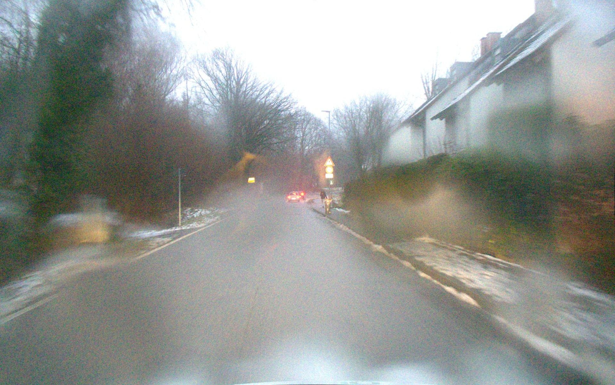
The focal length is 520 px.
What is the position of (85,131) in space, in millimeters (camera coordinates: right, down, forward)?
(-6348, -1549, 14444)

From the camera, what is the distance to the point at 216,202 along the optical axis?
1922 inches

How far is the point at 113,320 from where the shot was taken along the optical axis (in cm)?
633

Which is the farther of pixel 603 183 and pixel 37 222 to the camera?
pixel 37 222

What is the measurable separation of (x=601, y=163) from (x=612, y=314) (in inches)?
74.7

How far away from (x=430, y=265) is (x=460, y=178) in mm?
3334

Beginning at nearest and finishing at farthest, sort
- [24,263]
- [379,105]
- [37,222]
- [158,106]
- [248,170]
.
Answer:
1. [24,263]
2. [37,222]
3. [158,106]
4. [379,105]
5. [248,170]

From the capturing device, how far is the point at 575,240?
7918mm

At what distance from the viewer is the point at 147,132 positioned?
25.8m

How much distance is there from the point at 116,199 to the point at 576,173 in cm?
2372

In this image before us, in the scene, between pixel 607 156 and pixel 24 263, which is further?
pixel 24 263

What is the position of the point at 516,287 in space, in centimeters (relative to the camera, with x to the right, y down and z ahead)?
(298, 136, 754)

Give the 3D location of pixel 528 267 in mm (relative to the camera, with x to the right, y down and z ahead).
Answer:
(3814, 1318, 9142)

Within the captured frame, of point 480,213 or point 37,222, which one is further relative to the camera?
point 37,222

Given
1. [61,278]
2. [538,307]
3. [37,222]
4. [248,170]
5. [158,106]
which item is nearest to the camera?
[538,307]

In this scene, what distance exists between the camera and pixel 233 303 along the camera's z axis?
7217 millimetres

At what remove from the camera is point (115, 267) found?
10.8 meters

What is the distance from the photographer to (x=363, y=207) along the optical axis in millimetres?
27832

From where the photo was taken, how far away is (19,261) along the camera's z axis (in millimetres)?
12722

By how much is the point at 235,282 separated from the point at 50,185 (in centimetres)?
834

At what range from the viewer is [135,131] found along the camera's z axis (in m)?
24.9

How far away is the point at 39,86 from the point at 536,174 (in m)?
11.5

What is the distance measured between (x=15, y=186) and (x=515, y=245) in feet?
37.5
